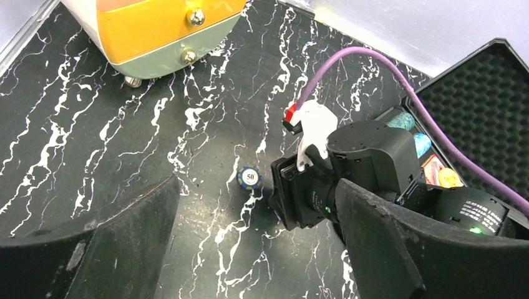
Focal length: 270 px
The separation between the fingertips and the blue round chip measures 284 millimeters.
